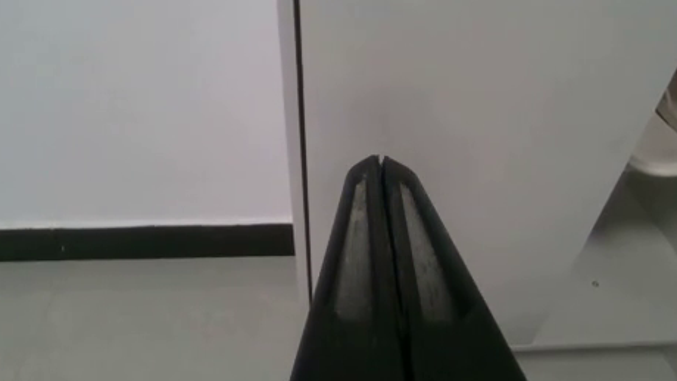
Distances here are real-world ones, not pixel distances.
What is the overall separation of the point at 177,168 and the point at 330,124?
0.387 meters

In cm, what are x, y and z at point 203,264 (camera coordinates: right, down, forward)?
(-19.4, 10.6, 70.2)

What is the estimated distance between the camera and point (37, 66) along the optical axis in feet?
1.694

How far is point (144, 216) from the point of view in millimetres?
663

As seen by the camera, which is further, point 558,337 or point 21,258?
point 21,258

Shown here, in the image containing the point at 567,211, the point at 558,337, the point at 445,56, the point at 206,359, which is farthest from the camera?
the point at 206,359

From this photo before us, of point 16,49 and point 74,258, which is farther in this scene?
point 74,258

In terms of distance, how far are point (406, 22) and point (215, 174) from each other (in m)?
0.428

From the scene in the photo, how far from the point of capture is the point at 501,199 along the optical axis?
0.331m

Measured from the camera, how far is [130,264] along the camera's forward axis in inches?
27.64

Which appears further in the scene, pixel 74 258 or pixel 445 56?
pixel 74 258

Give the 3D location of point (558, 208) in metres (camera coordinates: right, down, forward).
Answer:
(0.156, 0.012, 0.342)

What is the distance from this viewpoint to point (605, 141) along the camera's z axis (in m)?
0.304

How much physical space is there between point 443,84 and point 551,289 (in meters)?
0.235

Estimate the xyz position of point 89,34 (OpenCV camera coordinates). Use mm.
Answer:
(-253, -159, 495)

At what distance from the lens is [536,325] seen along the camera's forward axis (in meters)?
0.447

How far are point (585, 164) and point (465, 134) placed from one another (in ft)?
0.292

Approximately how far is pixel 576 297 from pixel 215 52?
1.532ft

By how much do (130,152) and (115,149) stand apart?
0.017 metres

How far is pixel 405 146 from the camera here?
0.962 ft

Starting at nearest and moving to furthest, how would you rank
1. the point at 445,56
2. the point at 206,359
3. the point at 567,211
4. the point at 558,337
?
the point at 445,56 → the point at 567,211 → the point at 558,337 → the point at 206,359

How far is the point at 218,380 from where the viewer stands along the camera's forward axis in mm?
583

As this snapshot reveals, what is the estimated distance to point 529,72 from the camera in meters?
0.266
